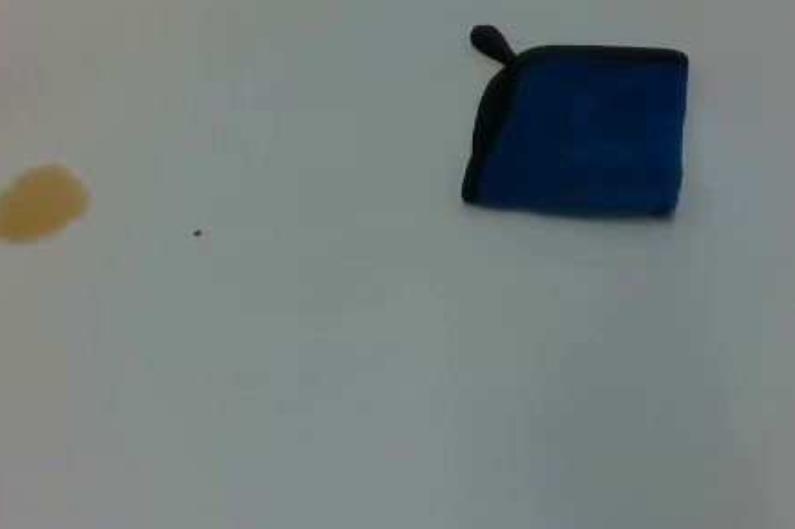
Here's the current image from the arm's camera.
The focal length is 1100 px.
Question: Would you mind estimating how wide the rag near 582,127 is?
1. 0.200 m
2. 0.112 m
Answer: 2

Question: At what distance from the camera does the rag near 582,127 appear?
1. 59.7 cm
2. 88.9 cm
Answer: 1

